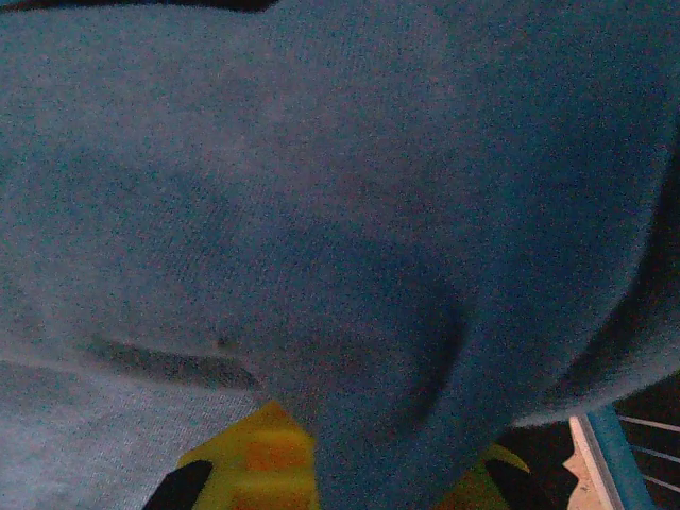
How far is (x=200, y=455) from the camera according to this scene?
0.065 m

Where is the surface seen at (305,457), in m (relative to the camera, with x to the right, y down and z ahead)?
(-0.006, 0.034, 0.072)

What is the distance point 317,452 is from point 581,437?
0.267m

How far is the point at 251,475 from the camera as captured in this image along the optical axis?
0.060 meters

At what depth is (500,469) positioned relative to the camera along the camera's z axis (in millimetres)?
60

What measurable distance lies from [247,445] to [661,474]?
0.940 ft

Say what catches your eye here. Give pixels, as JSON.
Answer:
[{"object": "fabric", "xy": [319, 213]}]

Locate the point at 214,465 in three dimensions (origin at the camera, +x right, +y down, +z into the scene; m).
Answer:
(-0.019, 0.031, 0.062)

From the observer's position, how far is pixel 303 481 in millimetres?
59

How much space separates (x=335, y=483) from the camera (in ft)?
0.189

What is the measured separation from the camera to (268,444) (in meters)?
0.071

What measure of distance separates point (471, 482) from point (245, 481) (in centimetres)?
3.2

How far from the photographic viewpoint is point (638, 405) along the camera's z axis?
250 mm

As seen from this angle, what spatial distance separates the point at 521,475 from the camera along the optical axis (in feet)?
0.192
